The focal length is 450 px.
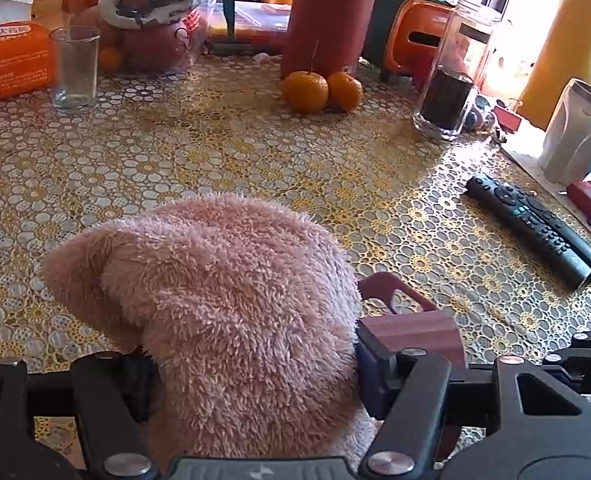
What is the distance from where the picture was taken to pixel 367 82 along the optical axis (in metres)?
0.631

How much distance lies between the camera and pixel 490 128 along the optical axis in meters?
0.605

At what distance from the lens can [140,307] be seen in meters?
0.104

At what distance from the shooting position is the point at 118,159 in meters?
0.360

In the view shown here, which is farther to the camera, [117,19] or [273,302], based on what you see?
[117,19]

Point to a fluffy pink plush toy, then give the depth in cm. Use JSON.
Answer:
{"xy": [216, 305], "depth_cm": 10.6}

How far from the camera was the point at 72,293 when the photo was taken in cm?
11.6

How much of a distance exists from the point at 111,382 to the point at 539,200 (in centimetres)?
53.7

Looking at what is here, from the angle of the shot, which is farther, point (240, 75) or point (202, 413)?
point (240, 75)

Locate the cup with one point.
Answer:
[409, 323]

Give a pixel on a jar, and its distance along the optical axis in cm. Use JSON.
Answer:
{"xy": [454, 78], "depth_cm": 49.2}

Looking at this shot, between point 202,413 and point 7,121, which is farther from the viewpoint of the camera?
point 7,121

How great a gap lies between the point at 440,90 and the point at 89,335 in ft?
1.530

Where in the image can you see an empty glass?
(75, 66)

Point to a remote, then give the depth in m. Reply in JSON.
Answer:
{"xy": [534, 231], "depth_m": 0.401}

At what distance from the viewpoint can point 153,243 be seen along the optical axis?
11.1 cm

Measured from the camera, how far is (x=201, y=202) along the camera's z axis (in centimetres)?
13.2

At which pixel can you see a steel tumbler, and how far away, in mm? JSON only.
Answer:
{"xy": [576, 132], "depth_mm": 477}

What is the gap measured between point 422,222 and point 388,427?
338 mm

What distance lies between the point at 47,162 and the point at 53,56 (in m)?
0.118

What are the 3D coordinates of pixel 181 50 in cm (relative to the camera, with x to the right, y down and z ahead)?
(-13.4, -22.8, 49.5)

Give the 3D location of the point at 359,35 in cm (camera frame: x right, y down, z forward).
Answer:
(8.3, -25.4, 51.6)

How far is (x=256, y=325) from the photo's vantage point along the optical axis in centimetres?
10.5
